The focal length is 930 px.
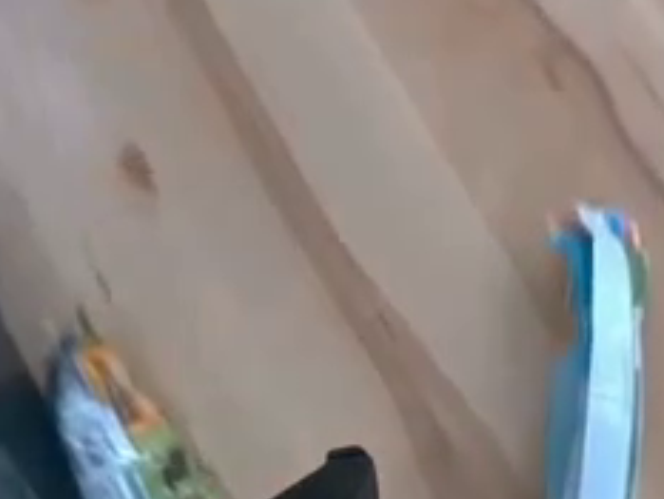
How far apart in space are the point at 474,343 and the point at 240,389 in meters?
0.076

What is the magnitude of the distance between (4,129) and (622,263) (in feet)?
0.725

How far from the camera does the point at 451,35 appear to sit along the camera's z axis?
12.69 inches

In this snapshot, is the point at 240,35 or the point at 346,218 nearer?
the point at 346,218

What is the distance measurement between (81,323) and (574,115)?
6.66 inches

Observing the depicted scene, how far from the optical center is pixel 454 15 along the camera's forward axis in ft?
1.065

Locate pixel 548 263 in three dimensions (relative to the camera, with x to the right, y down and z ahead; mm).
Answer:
(69, 4, 290)

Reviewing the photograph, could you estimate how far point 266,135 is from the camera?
0.329 m

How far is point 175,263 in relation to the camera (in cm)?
32.4

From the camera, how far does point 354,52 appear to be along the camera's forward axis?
0.330m

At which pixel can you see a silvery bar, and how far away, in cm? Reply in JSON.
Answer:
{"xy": [138, 457], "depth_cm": 28.7}

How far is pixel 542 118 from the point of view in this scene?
1.002 ft

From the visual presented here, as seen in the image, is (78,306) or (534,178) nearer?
(534,178)

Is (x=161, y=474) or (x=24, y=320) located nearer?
(x=161, y=474)

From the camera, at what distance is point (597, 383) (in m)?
0.245

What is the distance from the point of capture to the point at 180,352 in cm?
31.4

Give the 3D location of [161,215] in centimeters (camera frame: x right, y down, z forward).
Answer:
(-5.5, -1.1, 33.0)

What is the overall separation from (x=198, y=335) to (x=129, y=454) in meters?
0.046
